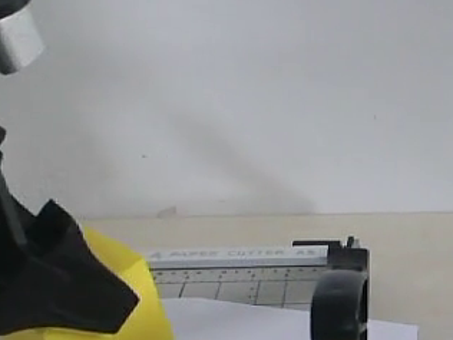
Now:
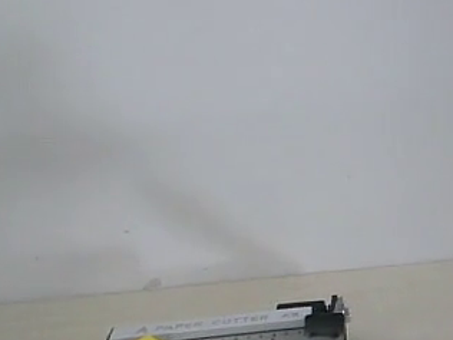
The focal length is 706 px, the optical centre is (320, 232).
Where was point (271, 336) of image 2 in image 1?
[285, 271]
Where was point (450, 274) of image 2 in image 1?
out of view
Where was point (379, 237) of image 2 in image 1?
[400, 183]
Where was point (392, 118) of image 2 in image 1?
[425, 60]
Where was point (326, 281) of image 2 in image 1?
[342, 223]
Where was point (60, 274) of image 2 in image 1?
[77, 194]
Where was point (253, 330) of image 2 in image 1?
[268, 264]
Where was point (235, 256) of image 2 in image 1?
[253, 190]
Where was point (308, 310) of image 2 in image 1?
[325, 248]
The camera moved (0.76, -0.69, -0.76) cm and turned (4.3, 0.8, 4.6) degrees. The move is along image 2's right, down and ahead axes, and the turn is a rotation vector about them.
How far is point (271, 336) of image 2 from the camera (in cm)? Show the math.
Match in image 1: (285, 271)
Lens distortion: small
Corrected for the turn = (285, 271) rotated by (-4.3, -0.8, -4.6) degrees = (280, 328)
Parallax in x = 280 − 271 = 9 px, too small to triangulate
Estimated depth ≈ 55.7 cm
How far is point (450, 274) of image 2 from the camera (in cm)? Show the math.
Match in image 1: out of view, so can't triangulate
Estimated depth ≈ 68.4 cm
